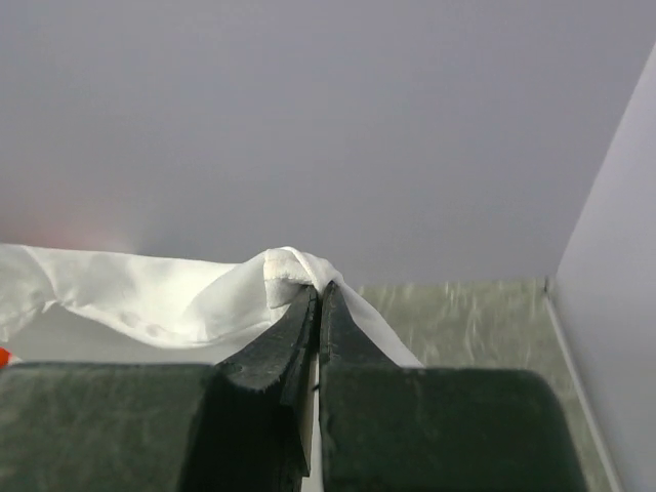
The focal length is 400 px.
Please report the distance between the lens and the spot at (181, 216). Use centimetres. 69.0 cm
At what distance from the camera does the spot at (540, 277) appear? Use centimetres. 75.4 cm
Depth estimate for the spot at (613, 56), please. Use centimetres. 46.2 cm
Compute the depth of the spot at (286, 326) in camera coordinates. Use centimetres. 10.0 cm
